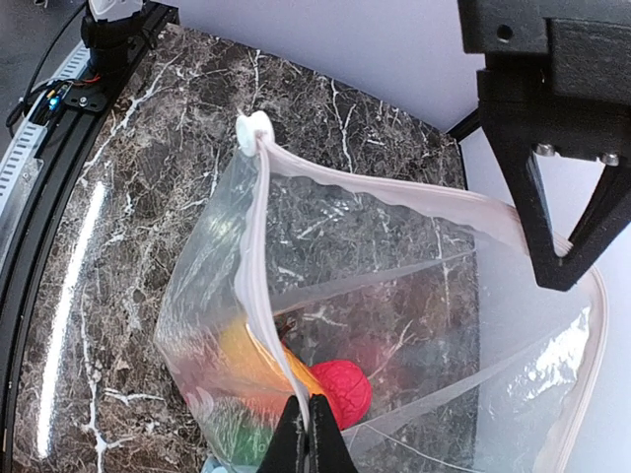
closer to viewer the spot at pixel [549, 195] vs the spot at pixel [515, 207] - The spot at pixel [515, 207].
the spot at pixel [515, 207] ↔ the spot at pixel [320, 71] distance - 66.8 cm.
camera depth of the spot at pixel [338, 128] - 59.3 cm.
